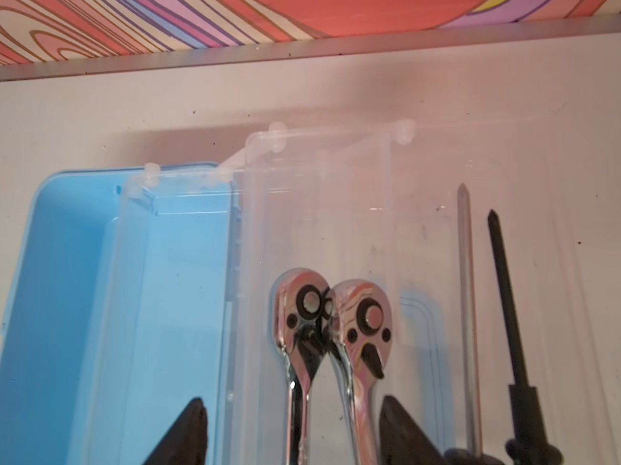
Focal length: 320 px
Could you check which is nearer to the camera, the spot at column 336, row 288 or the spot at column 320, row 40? the spot at column 336, row 288
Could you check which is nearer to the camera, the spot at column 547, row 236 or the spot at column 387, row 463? the spot at column 387, row 463
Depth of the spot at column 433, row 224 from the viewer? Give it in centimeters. 25.7 cm
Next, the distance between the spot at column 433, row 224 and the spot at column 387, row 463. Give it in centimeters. 19.6 cm
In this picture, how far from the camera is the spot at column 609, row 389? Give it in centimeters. 21.9 cm
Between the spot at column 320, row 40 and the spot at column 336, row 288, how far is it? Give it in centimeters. 29.1 cm
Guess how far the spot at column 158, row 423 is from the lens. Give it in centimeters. 23.8 cm
